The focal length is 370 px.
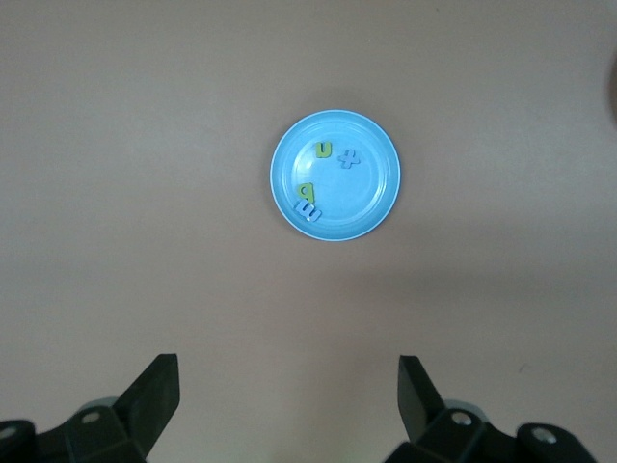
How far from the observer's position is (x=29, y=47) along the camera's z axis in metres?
0.573

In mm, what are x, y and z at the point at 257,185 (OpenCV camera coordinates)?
(-86, -80, 602)

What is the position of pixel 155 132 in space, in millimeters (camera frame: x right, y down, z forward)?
(-248, -164, 591)

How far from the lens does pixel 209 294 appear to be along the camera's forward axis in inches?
24.82

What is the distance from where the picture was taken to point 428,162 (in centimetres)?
59.4

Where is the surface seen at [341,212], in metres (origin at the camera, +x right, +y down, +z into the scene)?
(0.048, -0.037, 0.600)

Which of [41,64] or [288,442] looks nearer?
[41,64]

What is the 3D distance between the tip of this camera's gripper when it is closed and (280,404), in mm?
552

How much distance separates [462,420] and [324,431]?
0.640 metres

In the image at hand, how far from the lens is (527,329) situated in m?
0.635

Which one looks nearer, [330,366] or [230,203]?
[230,203]

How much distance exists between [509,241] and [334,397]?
0.401 meters

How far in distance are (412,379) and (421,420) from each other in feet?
0.046

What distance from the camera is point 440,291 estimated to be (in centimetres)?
62.6

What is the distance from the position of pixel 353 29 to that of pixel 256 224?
336 mm

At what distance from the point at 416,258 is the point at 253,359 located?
1.078 ft

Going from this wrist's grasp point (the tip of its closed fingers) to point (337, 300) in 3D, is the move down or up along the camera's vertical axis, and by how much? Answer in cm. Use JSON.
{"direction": "down", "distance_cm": 4.7}

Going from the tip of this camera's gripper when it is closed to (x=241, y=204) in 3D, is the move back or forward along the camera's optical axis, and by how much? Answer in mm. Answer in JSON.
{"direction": "forward", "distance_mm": 442}

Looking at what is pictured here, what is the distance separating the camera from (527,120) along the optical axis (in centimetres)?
58.3

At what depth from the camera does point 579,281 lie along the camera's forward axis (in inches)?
24.47

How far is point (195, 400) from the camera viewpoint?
0.662m

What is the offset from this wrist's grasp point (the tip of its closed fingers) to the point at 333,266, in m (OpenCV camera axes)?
(0.046, -0.011, 0.456)

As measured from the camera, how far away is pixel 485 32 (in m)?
0.564

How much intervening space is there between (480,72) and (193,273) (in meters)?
0.559

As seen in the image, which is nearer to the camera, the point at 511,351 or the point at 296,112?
the point at 296,112
